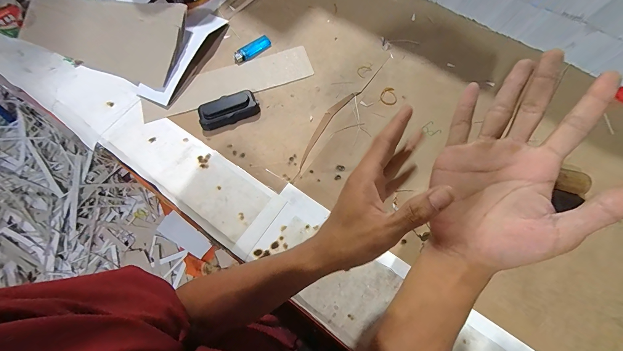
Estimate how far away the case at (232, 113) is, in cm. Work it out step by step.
Opposite edges: (199, 121), (256, 99)
Real size: about 11.1 cm
Apparent size = sqrt((256 - 199)^2 + (121 - 99)^2) = 61 px
Focal length: about 280 px
Depth = focal length * real size / apparent size = 280 * 11.1 / 61 = 51.0 cm
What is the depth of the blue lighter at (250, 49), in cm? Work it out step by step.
Opposite edges: (234, 60), (269, 39)
Real size: about 8.3 cm
Apparent size = sqrt((269 - 234)^2 + (60 - 39)^2) = 41 px
Depth = focal length * real size / apparent size = 280 * 8.3 / 41 = 56.7 cm
